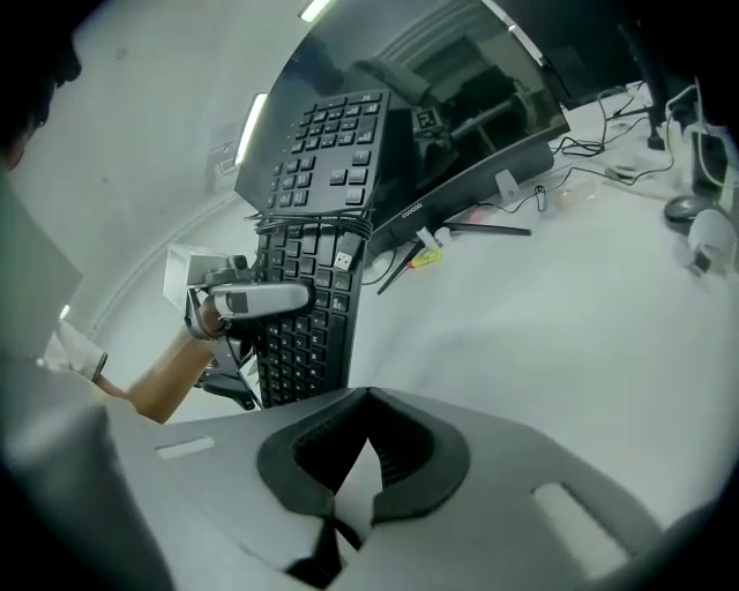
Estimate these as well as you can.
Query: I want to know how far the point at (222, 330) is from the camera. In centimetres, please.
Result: 16.0cm.
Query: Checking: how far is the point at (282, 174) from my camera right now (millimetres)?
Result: Roughly 159mm from the viewpoint.
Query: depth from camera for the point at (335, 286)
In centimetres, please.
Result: Approximately 15.7cm.
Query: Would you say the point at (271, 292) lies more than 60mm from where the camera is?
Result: yes
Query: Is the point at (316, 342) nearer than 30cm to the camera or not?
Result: yes
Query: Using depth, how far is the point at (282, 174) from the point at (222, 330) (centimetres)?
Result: My estimate is 18.7cm.
